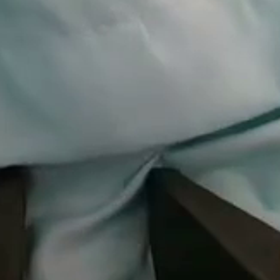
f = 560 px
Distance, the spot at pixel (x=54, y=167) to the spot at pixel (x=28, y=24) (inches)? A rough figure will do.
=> About 1 in
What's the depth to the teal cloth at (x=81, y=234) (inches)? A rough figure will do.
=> About 4 in
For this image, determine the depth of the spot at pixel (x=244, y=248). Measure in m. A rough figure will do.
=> About 0.08 m
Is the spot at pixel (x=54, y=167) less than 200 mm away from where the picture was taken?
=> Yes
